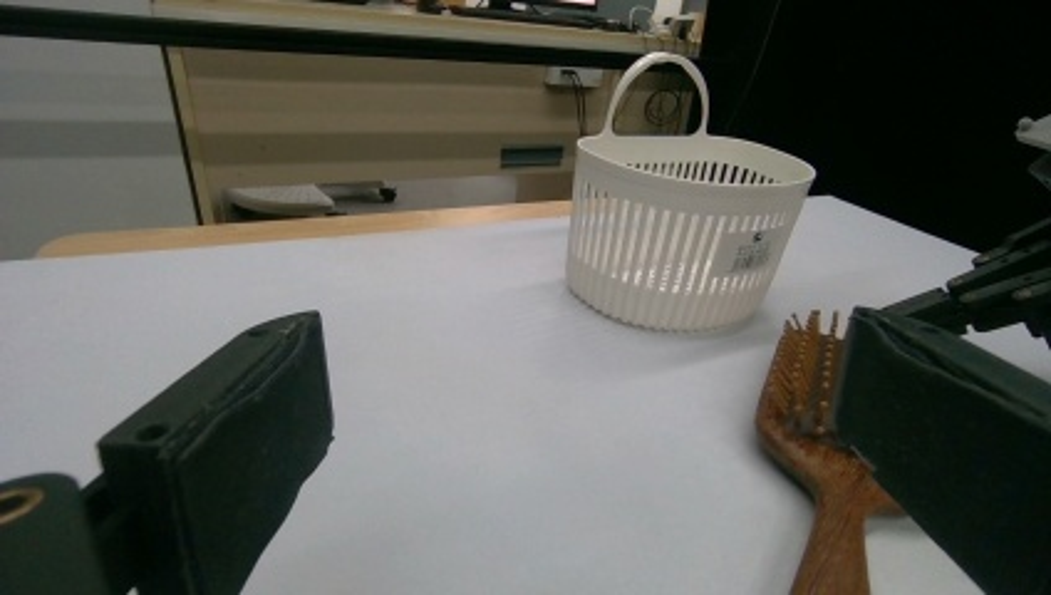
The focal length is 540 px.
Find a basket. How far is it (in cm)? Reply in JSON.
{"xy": [682, 234], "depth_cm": 30.9}
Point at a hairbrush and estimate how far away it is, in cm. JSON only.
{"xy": [804, 410], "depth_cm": 25.3}
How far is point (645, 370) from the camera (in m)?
0.31
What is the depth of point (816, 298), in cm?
41.3
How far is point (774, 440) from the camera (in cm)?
24.8
